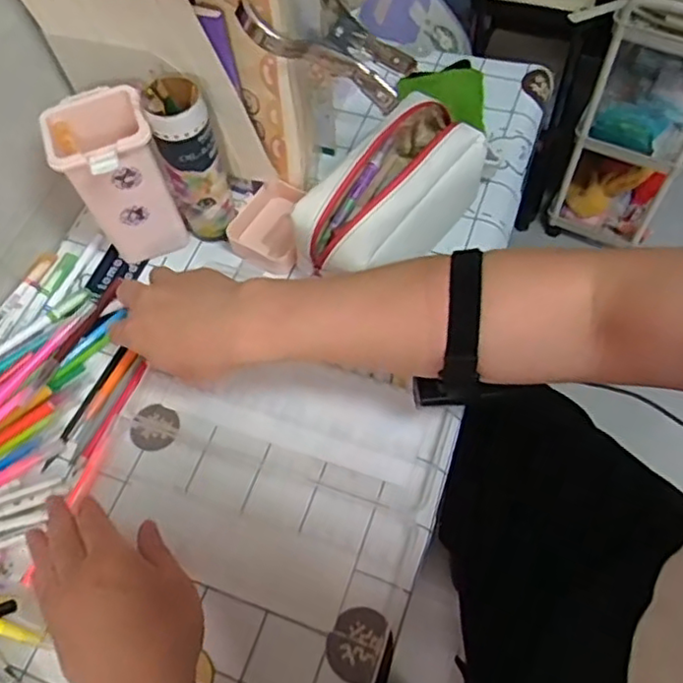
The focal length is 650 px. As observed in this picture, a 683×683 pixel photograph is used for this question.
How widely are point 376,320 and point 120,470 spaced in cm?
25.9

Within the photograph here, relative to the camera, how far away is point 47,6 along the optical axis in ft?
1.694

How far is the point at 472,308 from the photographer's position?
412 mm

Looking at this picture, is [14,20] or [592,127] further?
[592,127]

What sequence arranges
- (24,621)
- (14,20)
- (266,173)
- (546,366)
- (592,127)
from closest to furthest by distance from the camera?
(546,366) → (24,621) → (14,20) → (266,173) → (592,127)

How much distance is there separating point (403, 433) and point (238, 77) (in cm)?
32.5

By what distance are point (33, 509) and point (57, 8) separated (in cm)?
39.2

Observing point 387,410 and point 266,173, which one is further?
point 266,173

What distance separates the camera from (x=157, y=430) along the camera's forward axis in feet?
1.779

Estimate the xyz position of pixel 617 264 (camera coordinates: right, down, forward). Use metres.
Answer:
(0.163, -0.046, 0.386)

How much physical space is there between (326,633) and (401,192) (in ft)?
1.124

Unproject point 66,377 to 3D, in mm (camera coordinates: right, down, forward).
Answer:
(-240, 31, 571)

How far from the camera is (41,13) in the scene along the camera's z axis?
1.730 ft

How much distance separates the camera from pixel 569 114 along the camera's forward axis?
4.917 ft

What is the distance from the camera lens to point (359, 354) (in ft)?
1.444

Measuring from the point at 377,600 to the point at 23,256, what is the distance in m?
0.441

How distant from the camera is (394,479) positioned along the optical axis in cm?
52.1

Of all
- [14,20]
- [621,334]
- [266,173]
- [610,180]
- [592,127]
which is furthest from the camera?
[610,180]

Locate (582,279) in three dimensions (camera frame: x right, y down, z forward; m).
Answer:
(0.145, -0.038, 0.394)

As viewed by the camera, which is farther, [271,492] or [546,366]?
[271,492]

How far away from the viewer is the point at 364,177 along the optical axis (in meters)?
0.625

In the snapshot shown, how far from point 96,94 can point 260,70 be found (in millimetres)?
134

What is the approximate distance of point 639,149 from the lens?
1263 mm
